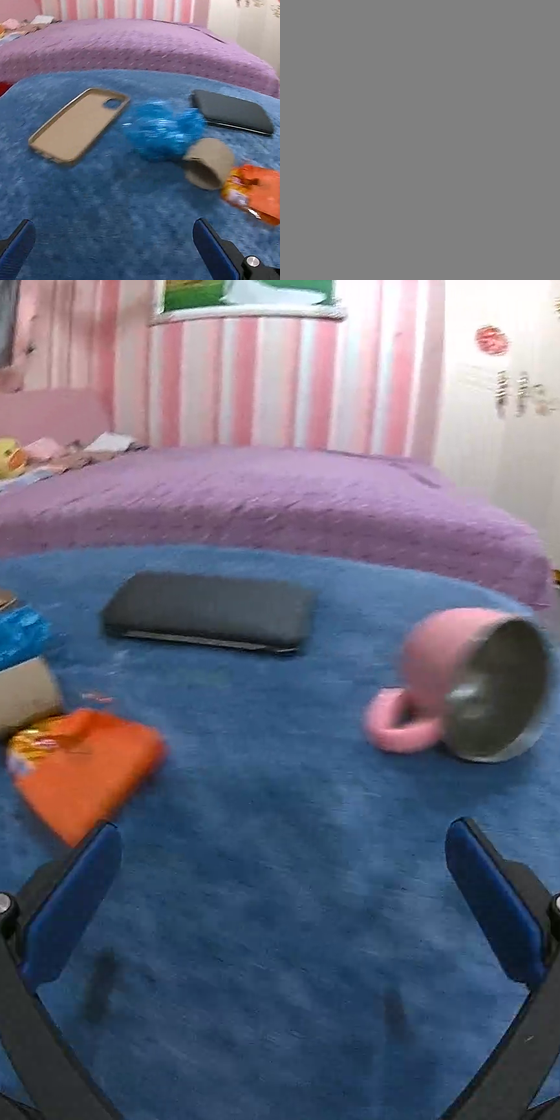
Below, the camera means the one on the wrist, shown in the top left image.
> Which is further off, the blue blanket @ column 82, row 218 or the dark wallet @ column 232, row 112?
Looks like the dark wallet.
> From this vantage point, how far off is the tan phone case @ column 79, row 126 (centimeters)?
The camera is 24.3 centimeters from the tan phone case @ column 79, row 126.
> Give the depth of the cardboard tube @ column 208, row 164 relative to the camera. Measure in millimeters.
That's 165 millimeters.
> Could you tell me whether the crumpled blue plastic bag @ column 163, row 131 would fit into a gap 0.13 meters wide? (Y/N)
Y
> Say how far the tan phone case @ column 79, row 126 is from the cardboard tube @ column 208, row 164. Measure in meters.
~0.162 meters
